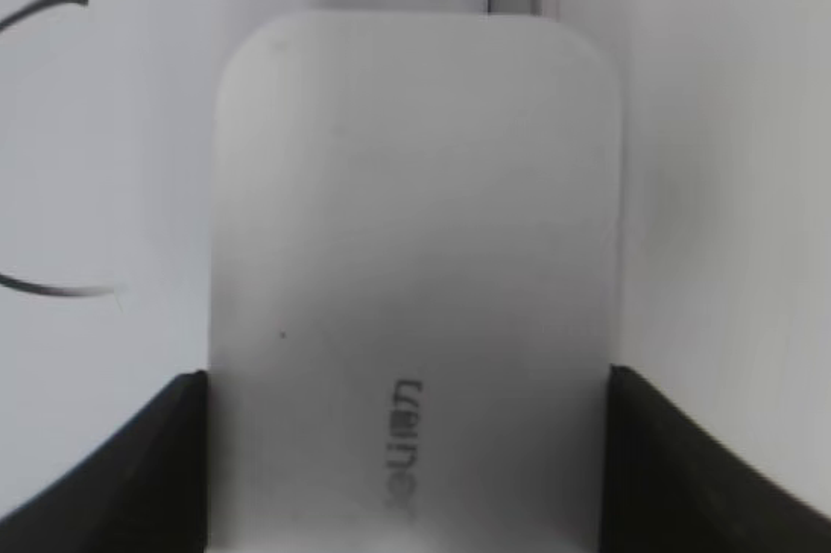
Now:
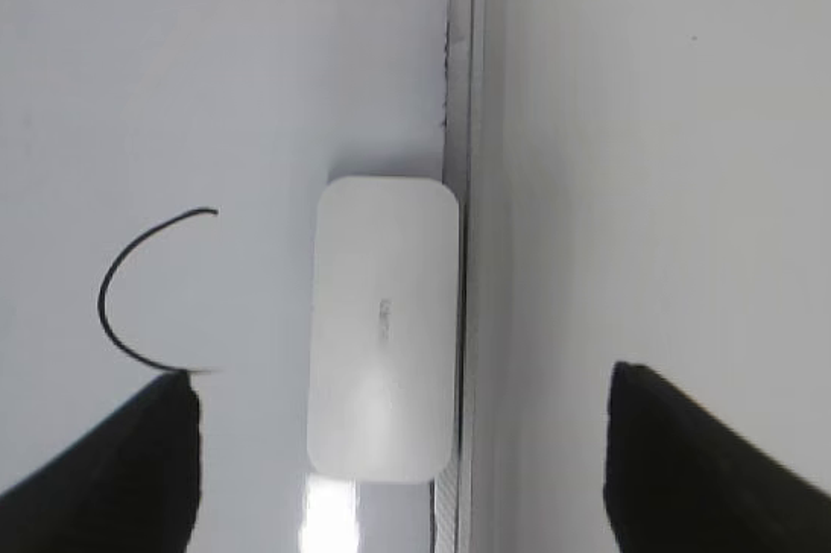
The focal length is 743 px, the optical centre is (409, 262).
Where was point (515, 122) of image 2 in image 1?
out of view
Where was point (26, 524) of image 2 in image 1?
on the gripper
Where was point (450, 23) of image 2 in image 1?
out of view
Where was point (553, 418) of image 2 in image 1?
[650, 325]
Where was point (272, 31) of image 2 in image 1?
out of view
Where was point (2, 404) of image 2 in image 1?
out of view
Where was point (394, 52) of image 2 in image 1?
out of view
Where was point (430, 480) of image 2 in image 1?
hidden
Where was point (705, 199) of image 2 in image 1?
out of view
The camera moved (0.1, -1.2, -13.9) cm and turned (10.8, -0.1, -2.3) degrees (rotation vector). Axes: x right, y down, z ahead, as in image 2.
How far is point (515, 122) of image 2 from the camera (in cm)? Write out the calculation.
Same point in image 1: out of view, so can't triangulate
Depth by eye ≈ 35.9 cm
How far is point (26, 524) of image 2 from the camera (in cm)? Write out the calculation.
Same point in image 1: it moves with the camera, so can't triangulate
Depth by eye ≈ 7.6 cm
